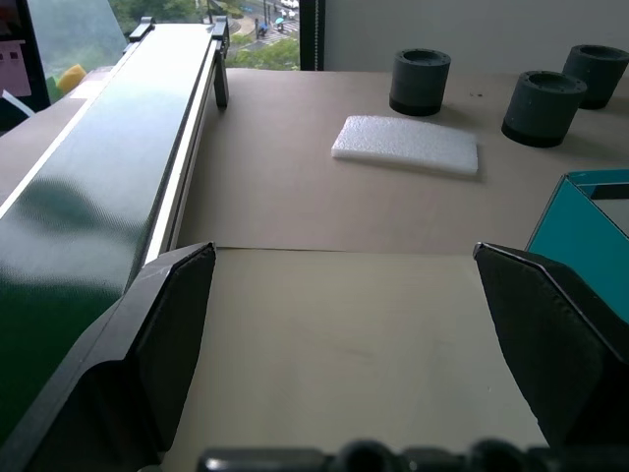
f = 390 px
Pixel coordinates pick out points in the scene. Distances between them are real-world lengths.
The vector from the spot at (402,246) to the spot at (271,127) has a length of 233 millimetres.
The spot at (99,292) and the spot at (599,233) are 226 millimetres apart.
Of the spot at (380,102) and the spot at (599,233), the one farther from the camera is the spot at (380,102).
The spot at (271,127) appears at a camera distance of 443 millimetres.
